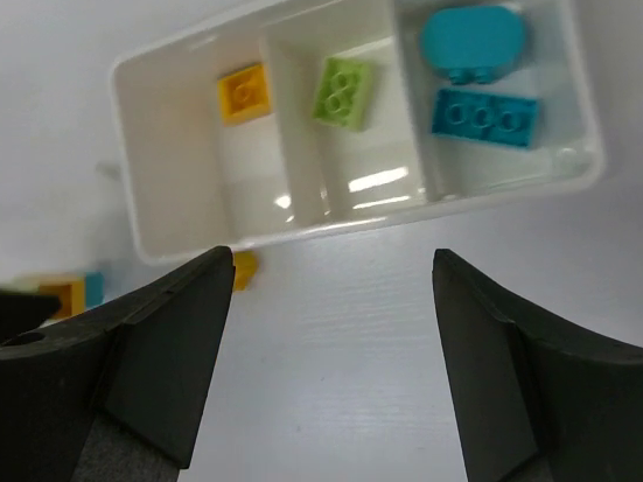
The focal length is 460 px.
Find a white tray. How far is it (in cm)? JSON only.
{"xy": [212, 204], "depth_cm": 38.3}
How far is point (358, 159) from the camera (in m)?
0.34
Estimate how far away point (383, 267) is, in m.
0.34
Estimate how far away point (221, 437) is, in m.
0.39
